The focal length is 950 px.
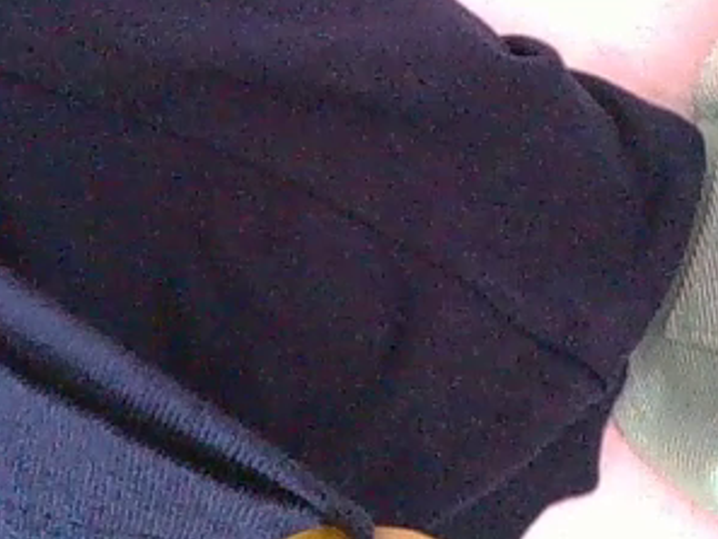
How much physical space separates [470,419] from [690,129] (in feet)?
0.308

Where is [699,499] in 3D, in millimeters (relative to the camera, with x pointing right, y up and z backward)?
(92, -62, -258)

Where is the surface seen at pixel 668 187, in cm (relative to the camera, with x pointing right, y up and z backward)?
(7.5, 2.0, -22.9)

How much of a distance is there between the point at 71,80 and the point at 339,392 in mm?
89

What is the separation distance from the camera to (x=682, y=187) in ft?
0.755

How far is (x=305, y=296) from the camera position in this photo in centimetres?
21.1

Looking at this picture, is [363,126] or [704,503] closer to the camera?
[363,126]

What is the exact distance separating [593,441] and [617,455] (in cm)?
2.6

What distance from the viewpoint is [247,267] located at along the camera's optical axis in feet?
0.691

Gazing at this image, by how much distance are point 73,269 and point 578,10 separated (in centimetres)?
14.6

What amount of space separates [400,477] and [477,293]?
4.4 cm

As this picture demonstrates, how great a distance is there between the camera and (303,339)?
21.2cm

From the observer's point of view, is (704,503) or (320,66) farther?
(704,503)

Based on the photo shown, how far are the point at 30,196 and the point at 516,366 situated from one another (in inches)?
4.32

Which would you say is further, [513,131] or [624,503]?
[624,503]

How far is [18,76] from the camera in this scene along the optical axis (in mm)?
195

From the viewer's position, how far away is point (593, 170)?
219 mm

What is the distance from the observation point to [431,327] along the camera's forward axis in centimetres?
21.0

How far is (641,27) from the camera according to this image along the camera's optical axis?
257mm

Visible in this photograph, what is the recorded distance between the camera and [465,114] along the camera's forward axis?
0.210 m

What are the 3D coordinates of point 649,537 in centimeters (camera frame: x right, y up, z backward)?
(8.1, -7.5, -26.8)
